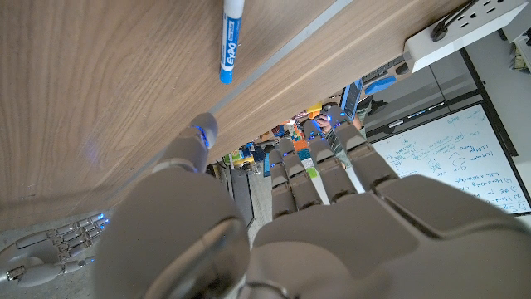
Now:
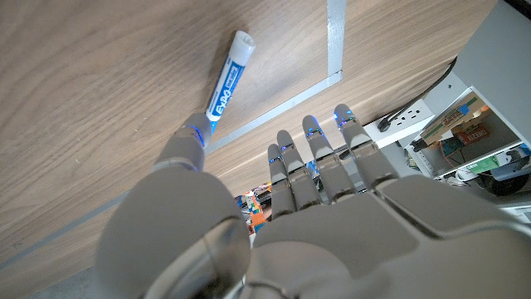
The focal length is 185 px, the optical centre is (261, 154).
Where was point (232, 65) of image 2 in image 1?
[228, 19]
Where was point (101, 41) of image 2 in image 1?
[127, 29]
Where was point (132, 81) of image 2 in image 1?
[157, 52]
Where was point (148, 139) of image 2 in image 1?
[184, 93]
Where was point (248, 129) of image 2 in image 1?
[266, 69]
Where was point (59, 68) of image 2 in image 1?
[111, 56]
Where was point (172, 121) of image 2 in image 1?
[197, 75]
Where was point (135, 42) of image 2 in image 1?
[149, 22]
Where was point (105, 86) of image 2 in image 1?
[142, 61]
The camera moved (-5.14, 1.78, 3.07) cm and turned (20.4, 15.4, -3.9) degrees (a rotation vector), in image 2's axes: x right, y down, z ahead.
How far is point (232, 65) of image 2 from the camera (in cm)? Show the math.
Same point in image 1: (228, 19)
Lens distortion: small, but non-square pixels can throw off triangulation
Depth ≈ 17.0 cm
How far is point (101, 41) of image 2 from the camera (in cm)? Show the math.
Same point in image 1: (127, 29)
Lens distortion: small, but non-square pixels can throw off triangulation
Depth ≈ 13.4 cm
